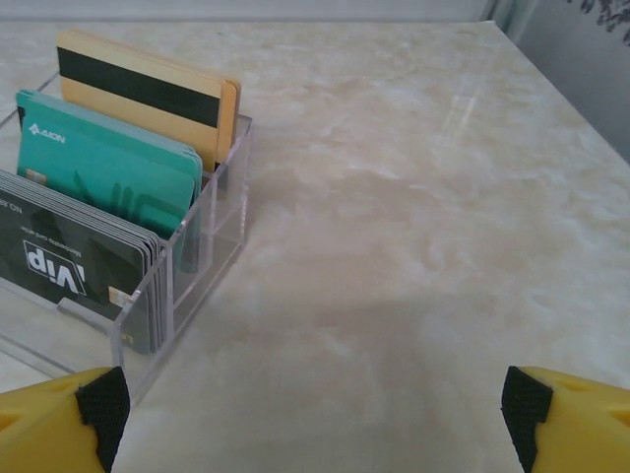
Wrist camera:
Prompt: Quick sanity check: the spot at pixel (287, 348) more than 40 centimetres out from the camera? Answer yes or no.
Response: No

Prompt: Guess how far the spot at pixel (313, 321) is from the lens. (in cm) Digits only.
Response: 18.3

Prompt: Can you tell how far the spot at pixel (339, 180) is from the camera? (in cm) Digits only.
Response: 24.2

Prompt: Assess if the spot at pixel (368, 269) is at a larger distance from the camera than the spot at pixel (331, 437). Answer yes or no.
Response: Yes

